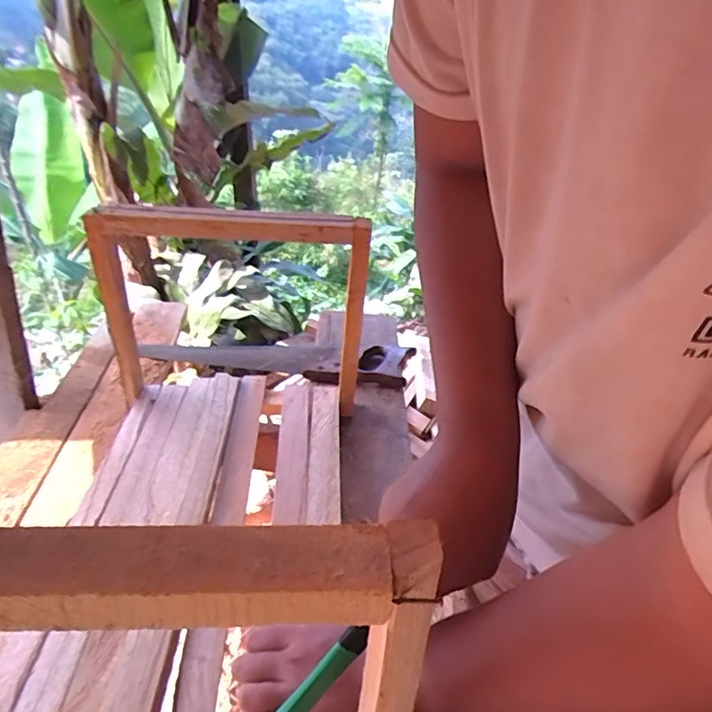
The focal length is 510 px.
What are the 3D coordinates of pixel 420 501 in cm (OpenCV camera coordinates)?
(4.6, 10.5, 36.8)

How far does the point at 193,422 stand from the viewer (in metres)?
0.678

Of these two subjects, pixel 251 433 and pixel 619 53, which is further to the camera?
pixel 251 433

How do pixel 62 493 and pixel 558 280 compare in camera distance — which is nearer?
pixel 558 280

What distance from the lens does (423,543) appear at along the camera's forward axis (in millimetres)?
228

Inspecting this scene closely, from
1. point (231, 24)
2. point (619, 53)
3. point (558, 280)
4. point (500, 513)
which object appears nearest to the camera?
point (619, 53)

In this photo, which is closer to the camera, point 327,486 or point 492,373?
point 492,373

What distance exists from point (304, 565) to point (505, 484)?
202mm

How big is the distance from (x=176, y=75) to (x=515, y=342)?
67.38 inches

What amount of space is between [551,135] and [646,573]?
0.705 feet

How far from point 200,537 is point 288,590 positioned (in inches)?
1.88

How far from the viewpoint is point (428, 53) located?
34.9 centimetres

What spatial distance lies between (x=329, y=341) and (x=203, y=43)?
957 mm

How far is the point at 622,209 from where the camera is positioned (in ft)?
0.716

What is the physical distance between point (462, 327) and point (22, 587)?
32.6 centimetres

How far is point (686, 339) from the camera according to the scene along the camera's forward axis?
0.192 metres

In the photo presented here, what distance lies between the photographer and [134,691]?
0.392 meters

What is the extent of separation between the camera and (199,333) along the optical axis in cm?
137.4

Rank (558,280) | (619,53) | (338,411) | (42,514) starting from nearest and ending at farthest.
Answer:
(619,53) < (558,280) < (42,514) < (338,411)

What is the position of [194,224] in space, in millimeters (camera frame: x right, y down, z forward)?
(-184, -149, 581)

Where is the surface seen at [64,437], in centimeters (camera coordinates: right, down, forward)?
(-39.6, 11.2, 68.4)

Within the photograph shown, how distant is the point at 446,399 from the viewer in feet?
1.328

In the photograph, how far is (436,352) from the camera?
16.52 inches
